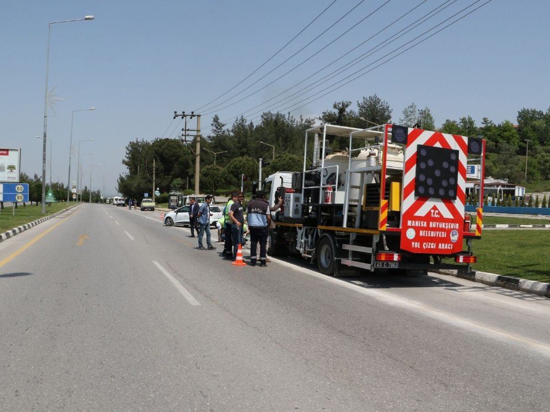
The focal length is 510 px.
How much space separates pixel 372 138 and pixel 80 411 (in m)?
10.5

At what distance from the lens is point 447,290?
381 inches

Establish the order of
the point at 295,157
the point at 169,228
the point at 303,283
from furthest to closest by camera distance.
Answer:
the point at 295,157 > the point at 169,228 > the point at 303,283

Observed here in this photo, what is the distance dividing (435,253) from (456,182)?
4.75ft

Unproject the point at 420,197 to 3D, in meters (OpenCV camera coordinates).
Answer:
(2.74, -0.16, 9.61)

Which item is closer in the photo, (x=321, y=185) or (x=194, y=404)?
(x=194, y=404)

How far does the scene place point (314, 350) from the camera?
509 centimetres

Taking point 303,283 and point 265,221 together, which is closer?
point 303,283

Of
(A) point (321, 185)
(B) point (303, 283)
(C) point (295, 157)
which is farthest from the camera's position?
(C) point (295, 157)

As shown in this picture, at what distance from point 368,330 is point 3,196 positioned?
36092mm

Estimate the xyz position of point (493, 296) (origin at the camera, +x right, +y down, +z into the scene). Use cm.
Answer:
(387, 161, 910)

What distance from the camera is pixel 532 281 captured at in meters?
9.91

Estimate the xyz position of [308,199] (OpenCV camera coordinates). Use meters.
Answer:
(0.82, -0.16, 12.65)

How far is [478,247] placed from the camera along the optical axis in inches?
623

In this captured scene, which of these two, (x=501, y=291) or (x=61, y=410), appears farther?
(x=501, y=291)

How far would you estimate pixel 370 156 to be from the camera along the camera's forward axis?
10.00 m

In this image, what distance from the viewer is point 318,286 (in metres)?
9.40

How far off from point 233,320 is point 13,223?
23.1 metres

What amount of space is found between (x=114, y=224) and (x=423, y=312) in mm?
23573

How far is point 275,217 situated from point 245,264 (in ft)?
7.47

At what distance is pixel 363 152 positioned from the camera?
11061 millimetres

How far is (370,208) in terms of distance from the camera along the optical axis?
9.70 m

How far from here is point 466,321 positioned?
6815 millimetres
